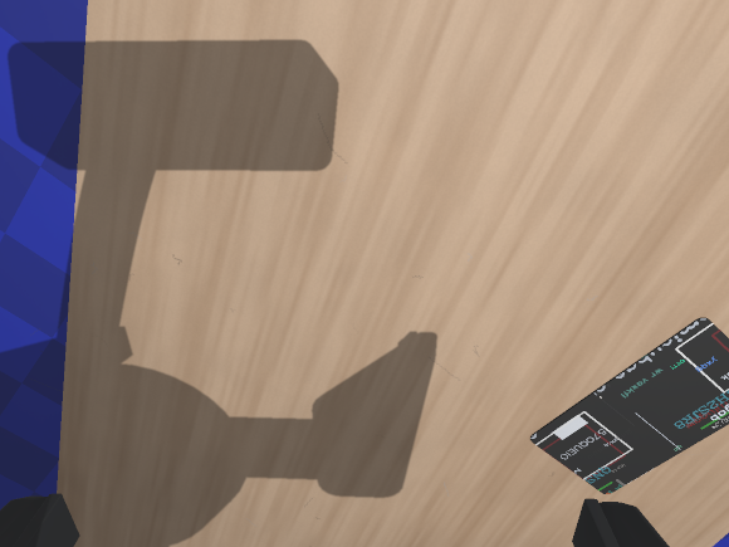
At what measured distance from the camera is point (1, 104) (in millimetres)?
159

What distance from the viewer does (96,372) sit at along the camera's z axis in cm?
20.9

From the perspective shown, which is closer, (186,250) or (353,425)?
(186,250)

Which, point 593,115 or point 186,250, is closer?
point 593,115

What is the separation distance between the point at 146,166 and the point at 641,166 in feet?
0.540

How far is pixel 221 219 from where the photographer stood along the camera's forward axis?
0.564 ft

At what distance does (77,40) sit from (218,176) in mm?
57

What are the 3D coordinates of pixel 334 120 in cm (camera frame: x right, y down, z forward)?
(-0.9, -4.9, 15.3)

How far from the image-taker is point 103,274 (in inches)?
7.32

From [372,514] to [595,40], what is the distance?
0.224m

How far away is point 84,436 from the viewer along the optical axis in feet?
0.749

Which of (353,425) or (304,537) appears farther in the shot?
(304,537)

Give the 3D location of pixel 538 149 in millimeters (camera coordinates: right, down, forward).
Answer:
(56, -40, 153)

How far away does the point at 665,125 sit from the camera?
14.7 cm

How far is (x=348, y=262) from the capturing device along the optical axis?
0.579ft

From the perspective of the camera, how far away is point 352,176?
0.530 feet

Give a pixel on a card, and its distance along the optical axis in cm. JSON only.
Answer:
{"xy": [656, 408], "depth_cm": 19.7}

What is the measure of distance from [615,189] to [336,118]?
0.311 feet
